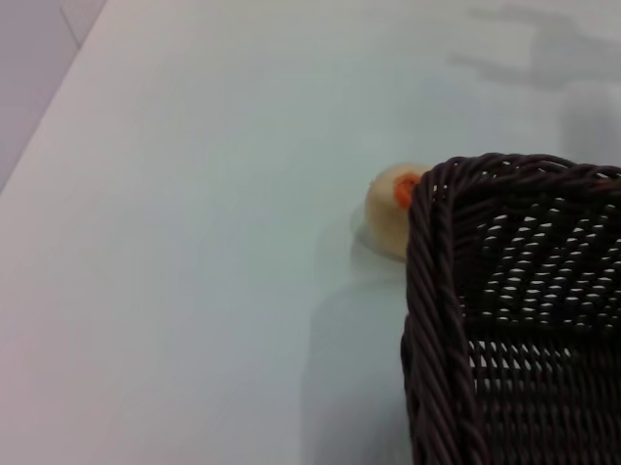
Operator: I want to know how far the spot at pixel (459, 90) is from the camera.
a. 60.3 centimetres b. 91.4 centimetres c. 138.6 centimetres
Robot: a. 60.3 centimetres
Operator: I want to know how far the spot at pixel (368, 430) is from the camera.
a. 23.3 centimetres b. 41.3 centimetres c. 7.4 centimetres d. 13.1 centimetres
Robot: b. 41.3 centimetres
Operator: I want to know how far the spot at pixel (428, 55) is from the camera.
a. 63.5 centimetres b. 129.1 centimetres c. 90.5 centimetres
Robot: a. 63.5 centimetres
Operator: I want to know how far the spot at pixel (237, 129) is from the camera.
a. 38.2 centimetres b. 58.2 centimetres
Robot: b. 58.2 centimetres
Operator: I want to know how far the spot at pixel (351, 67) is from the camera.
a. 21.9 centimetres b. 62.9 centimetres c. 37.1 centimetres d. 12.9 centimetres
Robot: b. 62.9 centimetres
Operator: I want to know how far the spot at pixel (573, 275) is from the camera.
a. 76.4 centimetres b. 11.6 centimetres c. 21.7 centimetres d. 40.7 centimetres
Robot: d. 40.7 centimetres
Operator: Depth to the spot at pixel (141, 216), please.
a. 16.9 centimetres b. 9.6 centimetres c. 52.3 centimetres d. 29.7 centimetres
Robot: c. 52.3 centimetres
